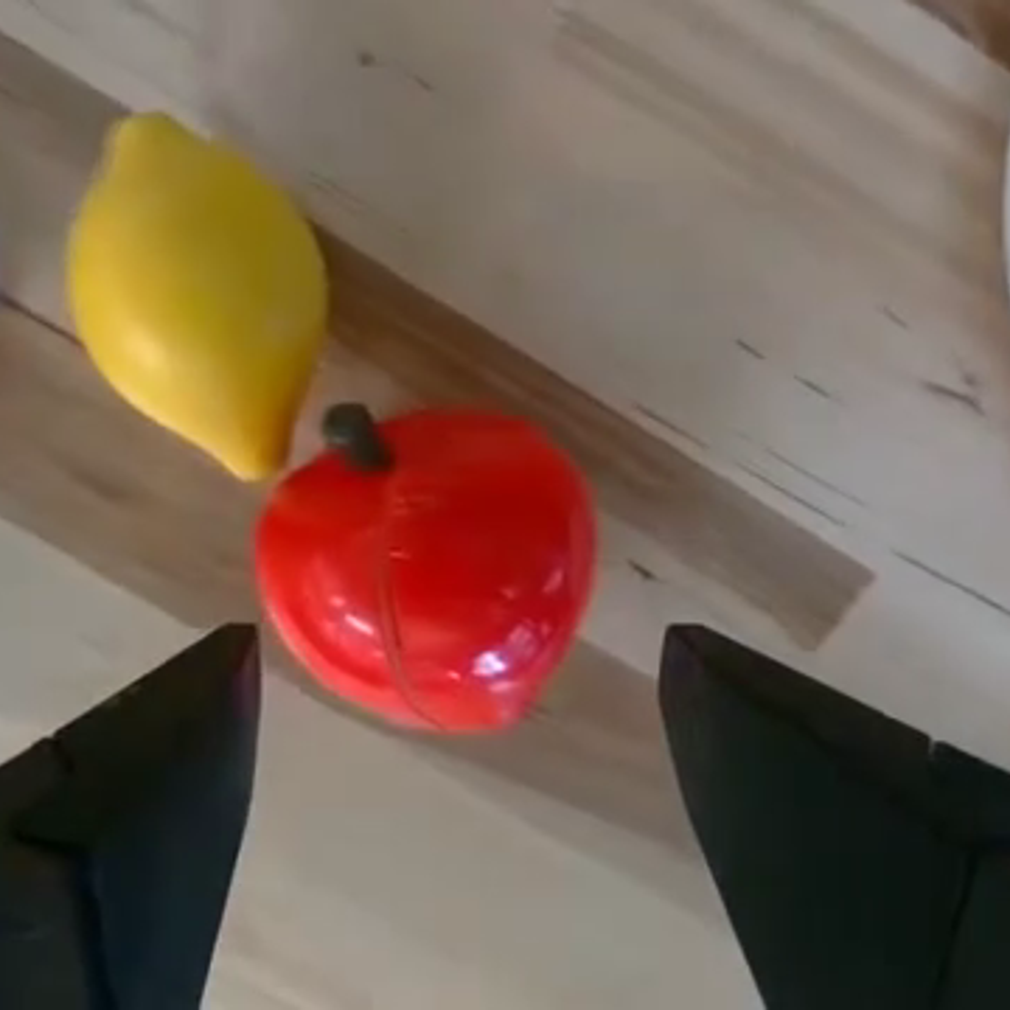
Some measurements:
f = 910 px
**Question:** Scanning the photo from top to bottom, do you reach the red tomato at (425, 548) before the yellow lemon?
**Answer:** No

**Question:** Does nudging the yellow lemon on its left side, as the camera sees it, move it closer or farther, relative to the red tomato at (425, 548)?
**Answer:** Closer

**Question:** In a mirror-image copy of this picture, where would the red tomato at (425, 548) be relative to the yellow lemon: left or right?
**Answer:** Left

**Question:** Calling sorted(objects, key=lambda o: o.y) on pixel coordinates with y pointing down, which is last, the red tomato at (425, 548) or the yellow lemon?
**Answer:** The red tomato

